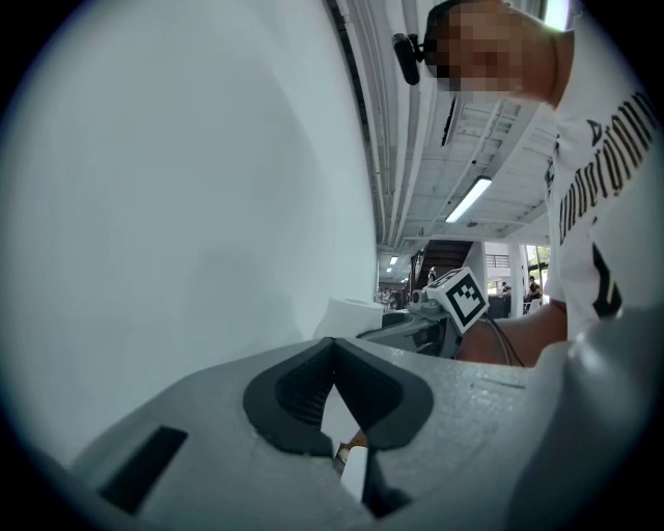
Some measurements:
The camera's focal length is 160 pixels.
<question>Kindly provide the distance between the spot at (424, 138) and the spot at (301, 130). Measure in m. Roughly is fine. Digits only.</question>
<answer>1.37</answer>
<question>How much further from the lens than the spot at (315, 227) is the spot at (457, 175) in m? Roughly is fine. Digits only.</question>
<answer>1.30</answer>
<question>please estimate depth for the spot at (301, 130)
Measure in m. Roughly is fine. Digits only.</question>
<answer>0.25</answer>
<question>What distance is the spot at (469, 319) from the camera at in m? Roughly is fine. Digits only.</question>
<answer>0.16</answer>
